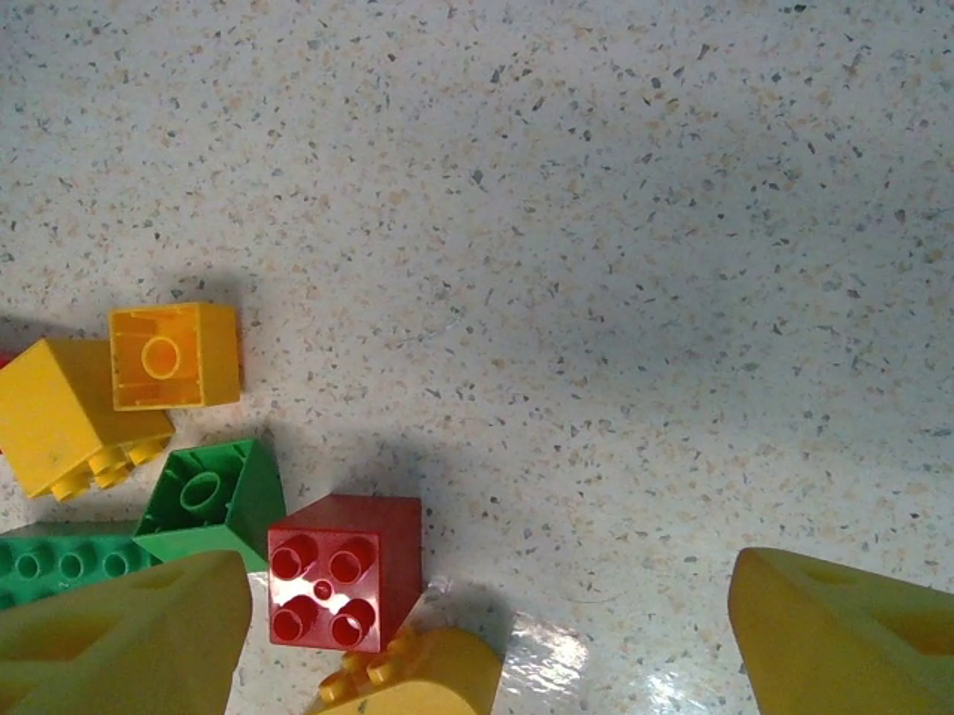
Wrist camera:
### If you push the yellow block at pixel (x=64, y=438) sideways from its right side, as seen from the camera, does it move away from the gripper or toward the gripper?
away from the gripper

### Is it false or true that the green block at pixel (x=216, y=498) lies on the side of the yellow block at pixel (x=64, y=438) opposite the left?
true

